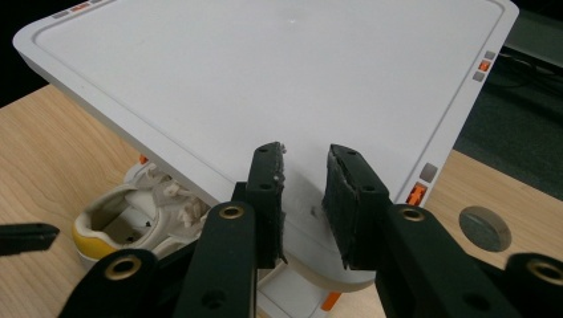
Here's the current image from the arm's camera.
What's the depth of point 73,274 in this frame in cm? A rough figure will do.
About 25 centimeters.

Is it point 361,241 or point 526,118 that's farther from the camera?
Point 526,118 is further.

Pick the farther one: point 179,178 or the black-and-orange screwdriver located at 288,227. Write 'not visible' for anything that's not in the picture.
not visible

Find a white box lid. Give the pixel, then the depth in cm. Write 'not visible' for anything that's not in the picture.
266,85, 15 centimeters

